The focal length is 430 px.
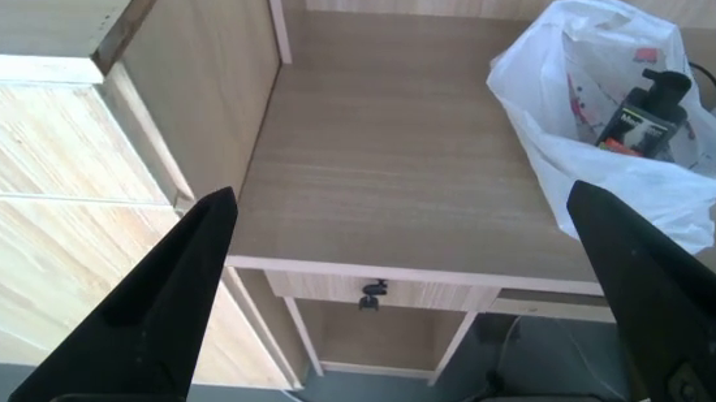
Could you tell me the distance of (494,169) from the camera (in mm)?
525

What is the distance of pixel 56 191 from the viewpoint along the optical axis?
35.6 centimetres

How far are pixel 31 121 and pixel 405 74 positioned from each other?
0.46m

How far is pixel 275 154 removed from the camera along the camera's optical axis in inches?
21.15

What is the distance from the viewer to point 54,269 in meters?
0.50

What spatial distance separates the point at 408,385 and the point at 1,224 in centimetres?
87.7

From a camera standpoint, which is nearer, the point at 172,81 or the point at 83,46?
the point at 83,46

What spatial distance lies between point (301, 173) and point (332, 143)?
0.06 metres

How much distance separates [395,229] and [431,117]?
18.4 centimetres

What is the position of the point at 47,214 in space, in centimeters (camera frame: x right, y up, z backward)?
(-28.2, -1.2, -38.8)

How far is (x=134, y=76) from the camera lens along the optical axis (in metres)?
0.28

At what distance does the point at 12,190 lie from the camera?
360 millimetres

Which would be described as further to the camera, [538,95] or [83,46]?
[538,95]

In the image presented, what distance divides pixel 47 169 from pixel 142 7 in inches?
5.88

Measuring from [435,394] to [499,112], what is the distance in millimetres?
724

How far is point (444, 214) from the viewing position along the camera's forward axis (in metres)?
0.49

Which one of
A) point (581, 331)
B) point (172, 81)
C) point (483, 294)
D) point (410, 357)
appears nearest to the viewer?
point (172, 81)

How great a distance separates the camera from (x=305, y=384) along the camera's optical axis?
1.03 metres

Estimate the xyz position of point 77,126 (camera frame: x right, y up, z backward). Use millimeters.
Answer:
(-188, 49, -288)

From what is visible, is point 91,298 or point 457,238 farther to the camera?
point 91,298

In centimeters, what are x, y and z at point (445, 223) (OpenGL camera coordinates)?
(9.7, -2.5, -48.0)

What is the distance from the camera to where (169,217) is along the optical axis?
0.38 m

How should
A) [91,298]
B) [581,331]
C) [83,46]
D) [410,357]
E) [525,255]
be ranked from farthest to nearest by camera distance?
[581,331] > [410,357] > [91,298] > [525,255] > [83,46]
